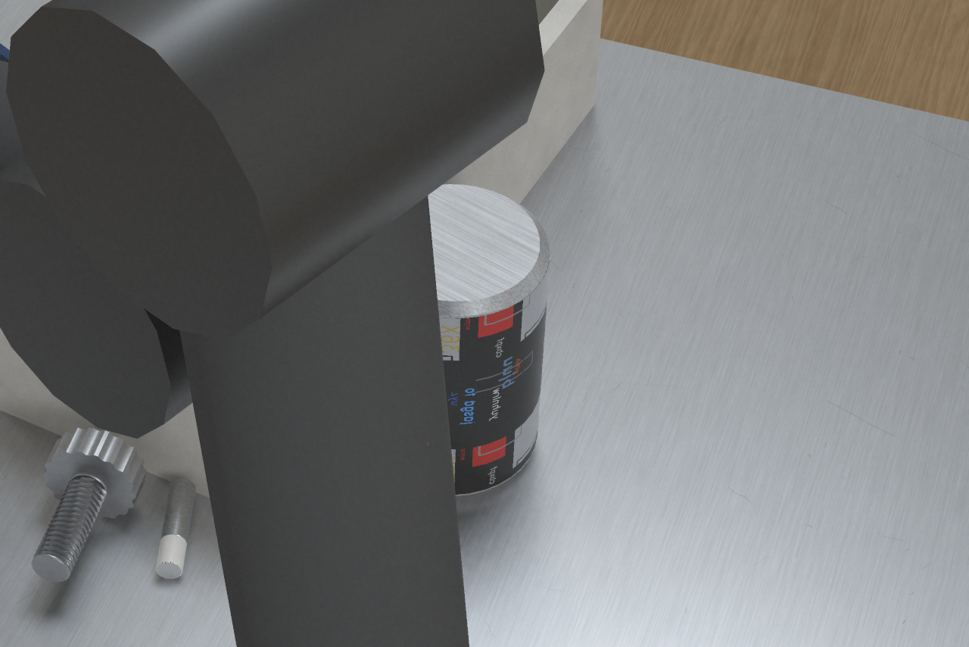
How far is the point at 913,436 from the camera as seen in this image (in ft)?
3.439

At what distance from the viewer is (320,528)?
50.9cm

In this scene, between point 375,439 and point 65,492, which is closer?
point 375,439

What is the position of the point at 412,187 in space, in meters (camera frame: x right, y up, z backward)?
(-0.013, 0.025, -0.462)

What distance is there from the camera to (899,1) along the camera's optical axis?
8.145ft

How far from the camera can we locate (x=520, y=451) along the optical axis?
1013mm

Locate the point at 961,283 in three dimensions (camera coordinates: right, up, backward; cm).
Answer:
(21.2, 1.8, -111.5)

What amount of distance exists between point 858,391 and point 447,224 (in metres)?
0.210

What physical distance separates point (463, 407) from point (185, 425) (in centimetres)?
11.1

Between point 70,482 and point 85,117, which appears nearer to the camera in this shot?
point 85,117

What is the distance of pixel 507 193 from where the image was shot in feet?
3.680

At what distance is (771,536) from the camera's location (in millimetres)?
1007

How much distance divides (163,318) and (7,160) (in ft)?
0.411

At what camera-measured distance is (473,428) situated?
0.984 meters

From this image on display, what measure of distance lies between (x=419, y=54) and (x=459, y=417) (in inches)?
21.12

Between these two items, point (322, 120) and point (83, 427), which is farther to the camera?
point (83, 427)

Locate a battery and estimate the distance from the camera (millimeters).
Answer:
(176, 529), 985 millimeters

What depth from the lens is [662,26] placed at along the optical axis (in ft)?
8.013
